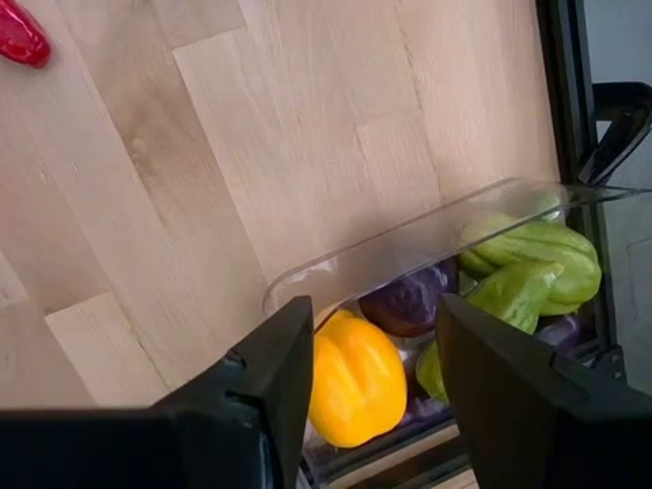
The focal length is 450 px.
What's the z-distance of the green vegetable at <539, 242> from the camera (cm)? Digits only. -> 29.5
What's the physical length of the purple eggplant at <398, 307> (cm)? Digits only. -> 6.1
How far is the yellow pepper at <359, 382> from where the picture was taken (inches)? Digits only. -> 10.7
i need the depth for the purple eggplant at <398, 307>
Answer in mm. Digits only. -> 284
